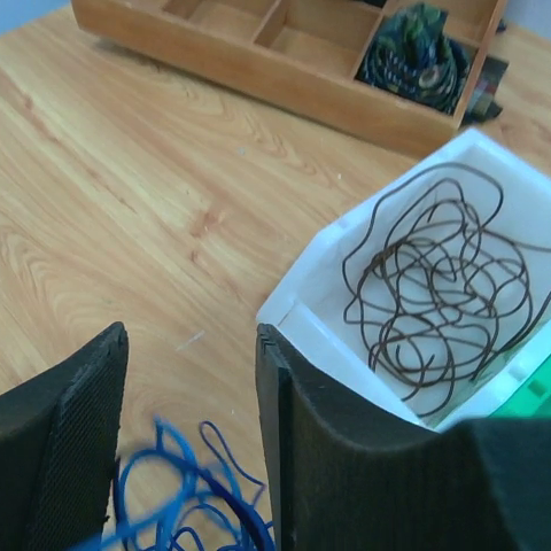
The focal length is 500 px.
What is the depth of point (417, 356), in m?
0.309
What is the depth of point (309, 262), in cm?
27.5
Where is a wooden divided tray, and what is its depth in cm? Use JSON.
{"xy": [251, 46], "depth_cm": 39.4}
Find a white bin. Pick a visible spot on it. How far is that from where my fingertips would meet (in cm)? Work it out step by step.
Where the fingertips would meet: pixel (192, 337), depth ≈ 14.9 cm
White bin: pixel (546, 218), depth ≈ 29.6 cm
Forward = object depth − fingertip depth = 29.6 − 14.9 = 14.7 cm
Right of the fingertips ≈ 20.8 cm
Down from the fingertips ≈ -5.2 cm
Straight-line distance = √(forward² + right² + down²) = √(14.7² + 20.8² + (-5.2)²) = 26.0 cm
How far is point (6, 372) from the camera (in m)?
0.310
